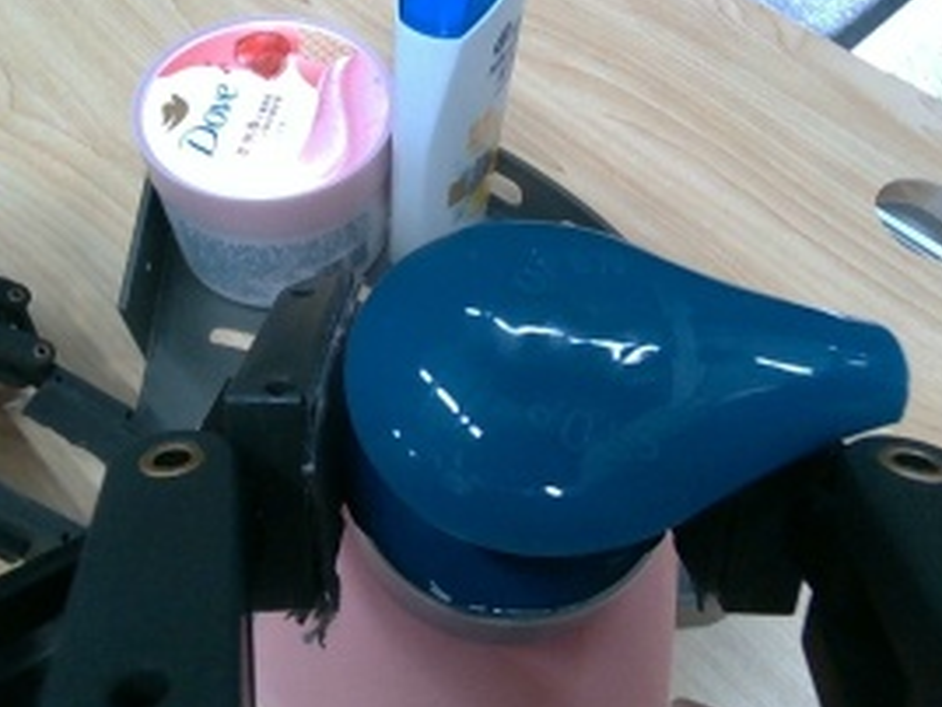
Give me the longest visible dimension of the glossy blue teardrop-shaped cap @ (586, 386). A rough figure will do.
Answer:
The true length of the glossy blue teardrop-shaped cap @ (586, 386), not its pixel size, is 42 millimetres.
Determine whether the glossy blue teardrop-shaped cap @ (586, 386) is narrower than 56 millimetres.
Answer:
Yes.
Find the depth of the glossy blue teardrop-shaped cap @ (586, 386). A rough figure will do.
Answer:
The range from the camera to the glossy blue teardrop-shaped cap @ (586, 386) is 69 millimetres.
